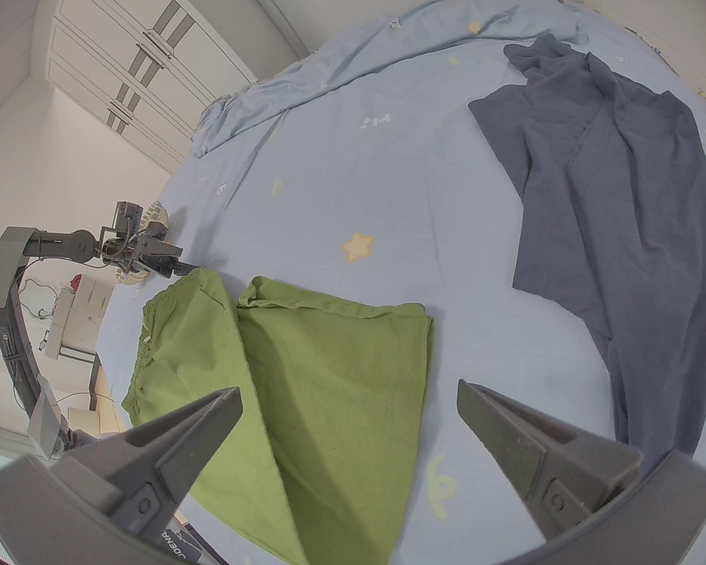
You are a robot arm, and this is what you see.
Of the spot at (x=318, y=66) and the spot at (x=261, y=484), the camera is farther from the spot at (x=318, y=66).
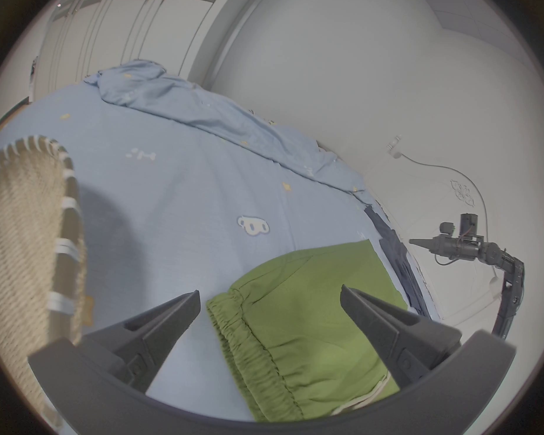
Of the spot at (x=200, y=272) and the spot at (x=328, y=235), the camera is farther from the spot at (x=328, y=235).
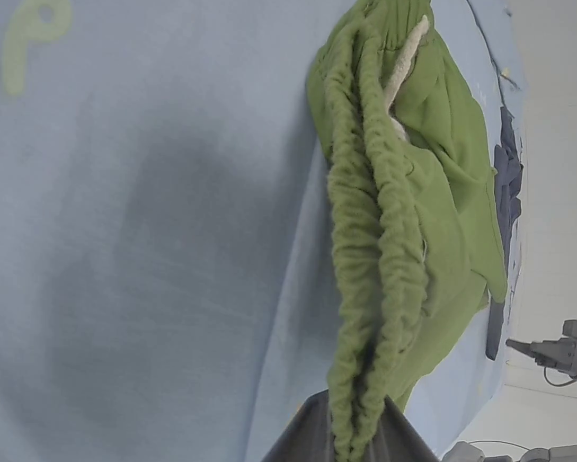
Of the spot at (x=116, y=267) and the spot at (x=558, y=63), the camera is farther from the spot at (x=558, y=63).
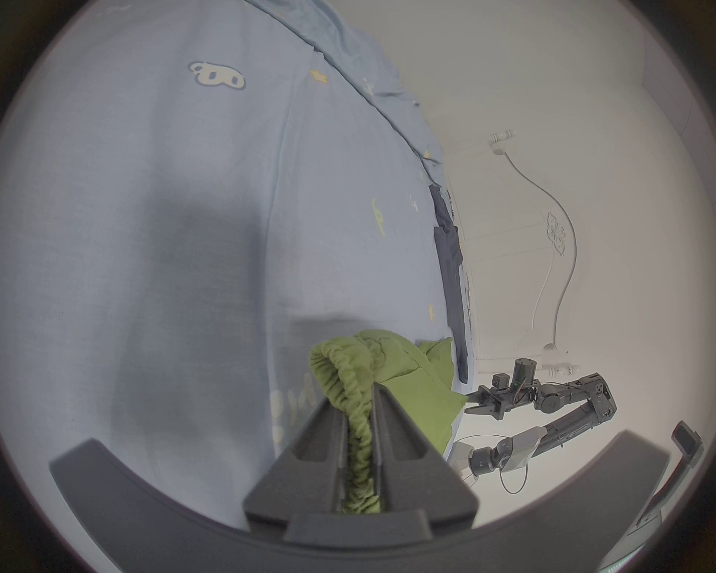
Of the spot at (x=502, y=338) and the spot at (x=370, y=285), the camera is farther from the spot at (x=502, y=338).
